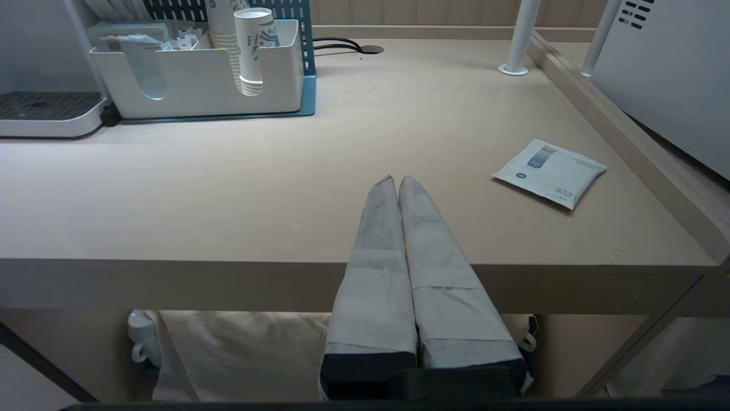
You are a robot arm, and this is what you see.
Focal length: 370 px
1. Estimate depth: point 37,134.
It's 524 mm away.
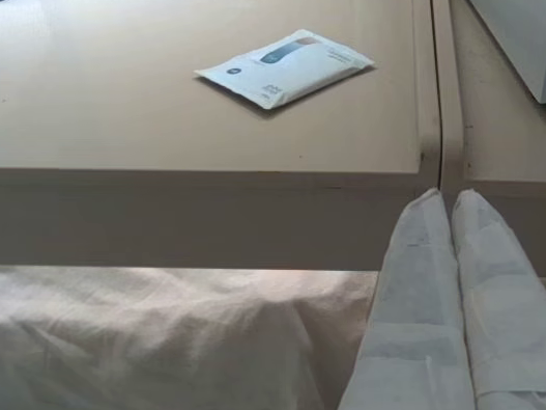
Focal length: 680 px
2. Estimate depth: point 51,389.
It's 839 mm away.
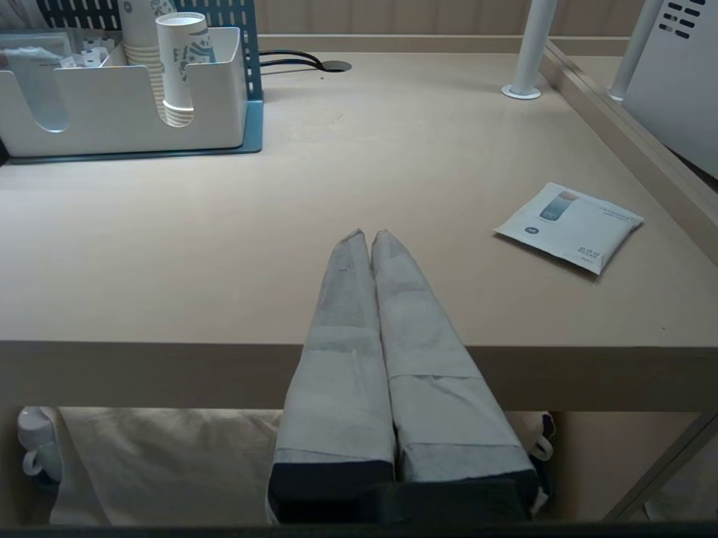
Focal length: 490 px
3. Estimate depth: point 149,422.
It's 656 mm away.
